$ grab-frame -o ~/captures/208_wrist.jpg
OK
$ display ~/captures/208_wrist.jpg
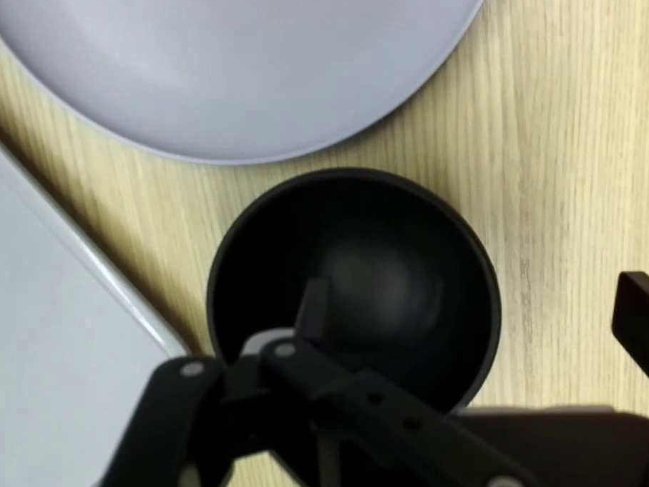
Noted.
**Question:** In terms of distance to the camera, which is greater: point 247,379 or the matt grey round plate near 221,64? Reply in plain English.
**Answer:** Of point 247,379 and the matt grey round plate near 221,64, the more distant from the viewpoint is the matt grey round plate near 221,64.

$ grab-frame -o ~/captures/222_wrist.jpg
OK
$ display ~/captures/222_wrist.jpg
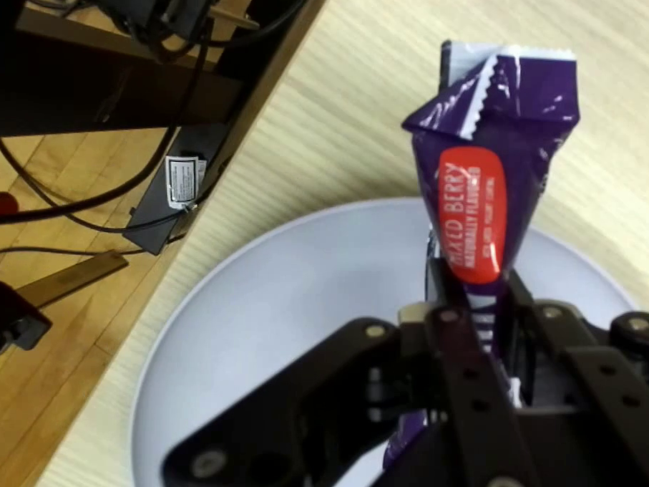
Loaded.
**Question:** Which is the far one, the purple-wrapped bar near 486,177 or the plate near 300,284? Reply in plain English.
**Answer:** In this photo, of the purple-wrapped bar near 486,177 and the plate near 300,284, the more distant one is the plate.

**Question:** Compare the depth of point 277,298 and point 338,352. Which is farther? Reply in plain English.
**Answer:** In this photo, of point 277,298 and point 338,352, the more distant one is point 277,298.

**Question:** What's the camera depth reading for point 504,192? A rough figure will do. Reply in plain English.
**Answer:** In this image, the depth of point 504,192 is roughly 5 inches.

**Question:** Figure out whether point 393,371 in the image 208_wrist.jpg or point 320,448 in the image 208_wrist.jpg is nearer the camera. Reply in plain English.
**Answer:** Of point 320,448 in the image 208_wrist.jpg and point 393,371 in the image 208_wrist.jpg, nearest the camera position is point 320,448 in the image 208_wrist.jpg.

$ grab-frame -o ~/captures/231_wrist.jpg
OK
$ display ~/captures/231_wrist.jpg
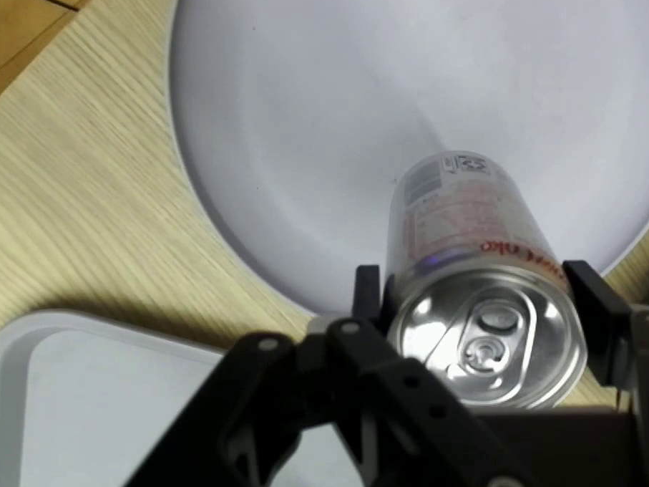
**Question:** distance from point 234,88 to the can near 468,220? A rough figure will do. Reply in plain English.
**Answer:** From point 234,88 to the can near 468,220 it is 7 inches.

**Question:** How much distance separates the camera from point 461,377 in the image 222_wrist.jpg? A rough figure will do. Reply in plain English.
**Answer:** Along the camera's viewing axis, point 461,377 in the image 222_wrist.jpg is 4 inches out.

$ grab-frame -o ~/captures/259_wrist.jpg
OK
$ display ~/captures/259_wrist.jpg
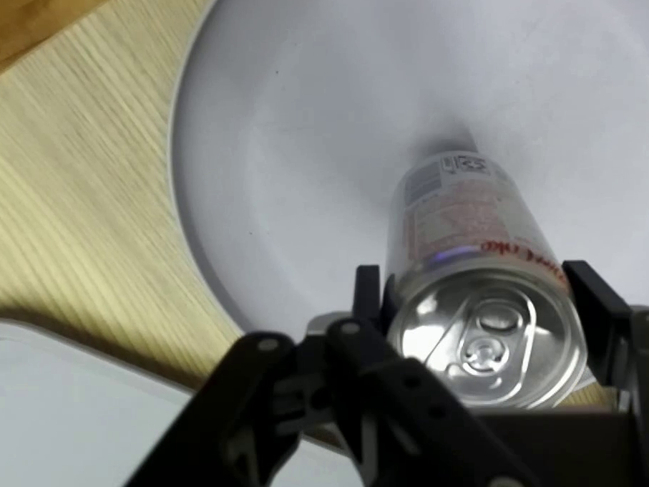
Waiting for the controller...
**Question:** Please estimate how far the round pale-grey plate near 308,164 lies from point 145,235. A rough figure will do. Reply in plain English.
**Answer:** The segment joining the round pale-grey plate near 308,164 and point 145,235 has a length of 4 inches.

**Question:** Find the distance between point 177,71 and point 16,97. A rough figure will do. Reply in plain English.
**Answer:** The real-world distance between point 177,71 and point 16,97 is approximately 3 inches.

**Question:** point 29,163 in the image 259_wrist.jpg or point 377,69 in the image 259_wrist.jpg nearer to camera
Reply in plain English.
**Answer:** Between point 29,163 in the image 259_wrist.jpg and point 377,69 in the image 259_wrist.jpg, the one more in the foreground is point 377,69 in the image 259_wrist.jpg.

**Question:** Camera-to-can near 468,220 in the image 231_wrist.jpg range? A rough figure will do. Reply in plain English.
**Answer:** From where the picture was taken, the can near 468,220 in the image 231_wrist.jpg is about 6 inches away.

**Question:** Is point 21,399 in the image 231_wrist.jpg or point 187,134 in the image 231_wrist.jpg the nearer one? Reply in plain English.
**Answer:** Checking point 21,399 in the image 231_wrist.jpg against point 187,134 in the image 231_wrist.jpg, the one with less depth is point 187,134 in the image 231_wrist.jpg.

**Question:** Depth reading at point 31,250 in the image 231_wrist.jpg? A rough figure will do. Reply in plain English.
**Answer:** The z-distance from the camera to point 31,250 in the image 231_wrist.jpg is 13 inches.

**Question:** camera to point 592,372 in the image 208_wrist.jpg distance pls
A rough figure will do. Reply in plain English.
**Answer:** Measured from the camera, point 592,372 in the image 208_wrist.jpg is 10 inches away.

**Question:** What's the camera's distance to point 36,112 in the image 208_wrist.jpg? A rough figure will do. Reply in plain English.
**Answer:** Point 36,112 in the image 208_wrist.jpg appears at a camera distance of 11 inches.

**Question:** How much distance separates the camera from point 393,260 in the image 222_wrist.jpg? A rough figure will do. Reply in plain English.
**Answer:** In camera coordinates, point 393,260 in the image 222_wrist.jpg has a depth of 9 inches.

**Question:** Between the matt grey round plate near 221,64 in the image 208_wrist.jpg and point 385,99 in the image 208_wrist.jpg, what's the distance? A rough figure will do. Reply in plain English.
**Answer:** The distance of the matt grey round plate near 221,64 in the image 208_wrist.jpg from point 385,99 in the image 208_wrist.jpg is about 3 inches.

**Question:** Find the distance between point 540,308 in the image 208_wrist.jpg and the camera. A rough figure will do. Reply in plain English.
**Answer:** Seen from the camera, point 540,308 in the image 208_wrist.jpg lies at a depth of 10 inches.

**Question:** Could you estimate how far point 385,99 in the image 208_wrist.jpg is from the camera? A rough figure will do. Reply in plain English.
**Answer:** The camera is separated from point 385,99 in the image 208_wrist.jpg by 10 inches.

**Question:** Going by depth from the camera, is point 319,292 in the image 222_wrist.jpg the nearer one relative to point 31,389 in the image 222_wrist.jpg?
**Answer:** Yes.

